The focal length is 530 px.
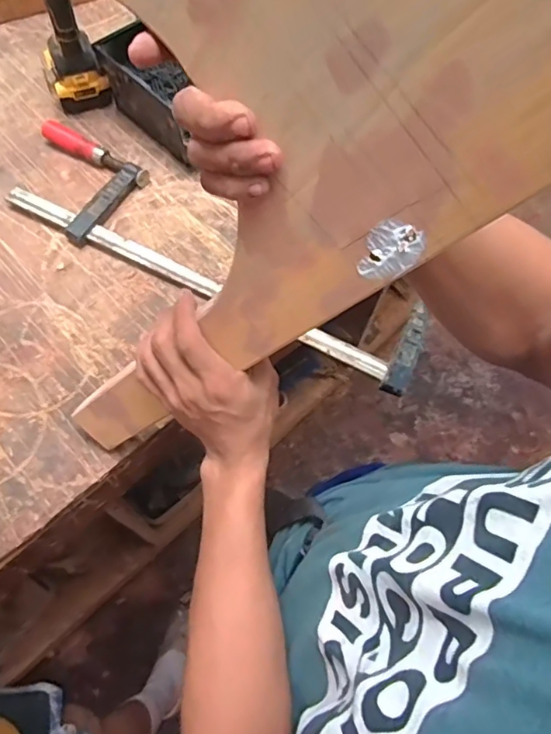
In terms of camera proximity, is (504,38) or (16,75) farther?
(16,75)

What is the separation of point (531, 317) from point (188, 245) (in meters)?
0.47

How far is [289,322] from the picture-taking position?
370 millimetres

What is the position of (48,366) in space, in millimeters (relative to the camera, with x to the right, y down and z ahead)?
(-273, -1, 623)

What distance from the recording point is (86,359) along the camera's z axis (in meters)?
0.63

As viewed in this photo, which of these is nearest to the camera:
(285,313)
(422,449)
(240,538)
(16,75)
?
(285,313)

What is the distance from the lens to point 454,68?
0.799 feet

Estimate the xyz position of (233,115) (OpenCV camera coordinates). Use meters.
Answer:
(-0.023, -0.136, 0.277)

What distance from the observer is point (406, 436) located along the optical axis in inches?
58.90

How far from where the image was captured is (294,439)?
1.40m

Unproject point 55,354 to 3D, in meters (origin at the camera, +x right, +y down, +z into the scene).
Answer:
(-0.268, -0.016, 0.630)

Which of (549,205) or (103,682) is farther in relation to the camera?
(549,205)

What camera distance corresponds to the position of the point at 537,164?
0.26 m

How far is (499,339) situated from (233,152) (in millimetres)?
243

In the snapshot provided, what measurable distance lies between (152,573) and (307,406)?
54.8cm

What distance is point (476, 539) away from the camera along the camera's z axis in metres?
0.29

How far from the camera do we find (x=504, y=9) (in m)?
0.22

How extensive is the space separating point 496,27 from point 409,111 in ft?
0.16

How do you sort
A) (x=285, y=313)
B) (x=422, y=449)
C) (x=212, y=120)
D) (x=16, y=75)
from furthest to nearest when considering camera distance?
(x=422, y=449), (x=16, y=75), (x=285, y=313), (x=212, y=120)

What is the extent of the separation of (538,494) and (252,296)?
0.674ft

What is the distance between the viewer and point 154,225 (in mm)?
717

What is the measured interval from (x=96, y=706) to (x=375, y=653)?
110.3cm

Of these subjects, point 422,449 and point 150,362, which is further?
point 422,449
